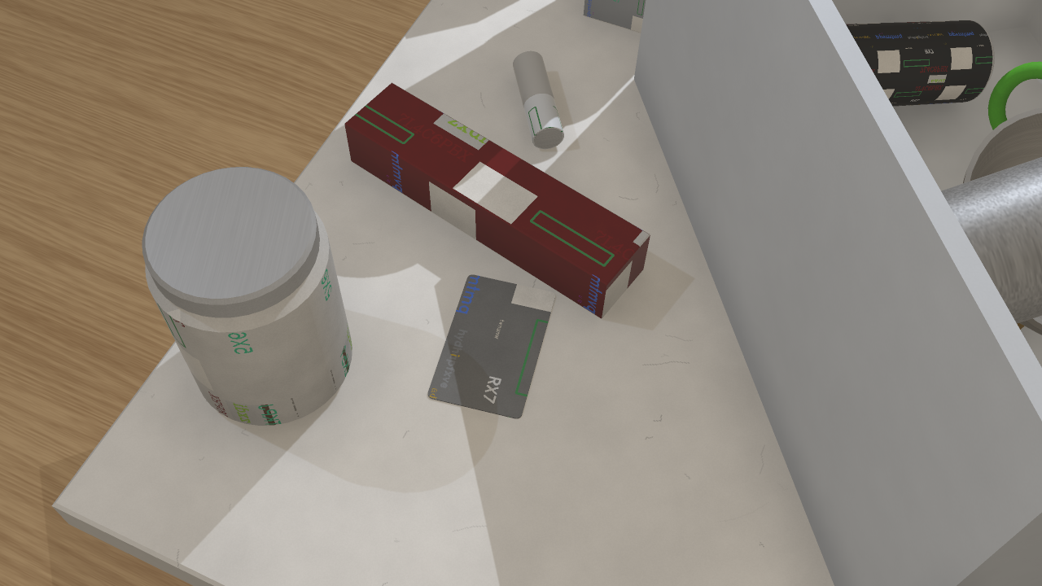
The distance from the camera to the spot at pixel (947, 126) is 27.3 inches.
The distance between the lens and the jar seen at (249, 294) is 18.5 inches.
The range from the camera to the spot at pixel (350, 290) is 24.3 inches.
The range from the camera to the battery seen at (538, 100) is 26.6 inches.
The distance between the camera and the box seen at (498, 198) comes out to 24.0 inches.
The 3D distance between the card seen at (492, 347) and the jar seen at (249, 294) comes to 6.7 inches.
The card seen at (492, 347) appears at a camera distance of 23.5 inches.
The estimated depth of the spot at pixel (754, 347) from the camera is 22.7 inches.
